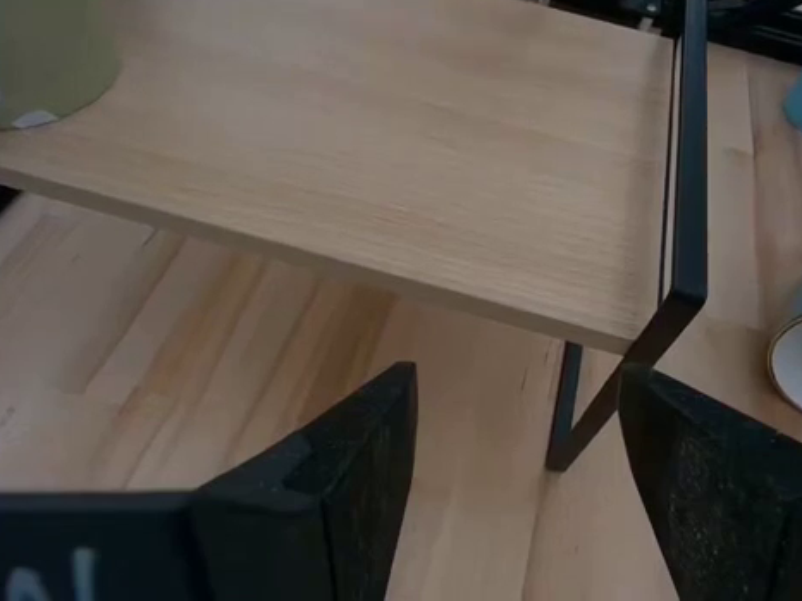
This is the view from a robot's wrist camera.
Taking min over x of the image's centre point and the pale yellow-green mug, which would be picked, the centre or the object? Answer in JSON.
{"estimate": "the object"}
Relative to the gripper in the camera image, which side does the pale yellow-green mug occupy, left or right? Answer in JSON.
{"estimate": "left"}
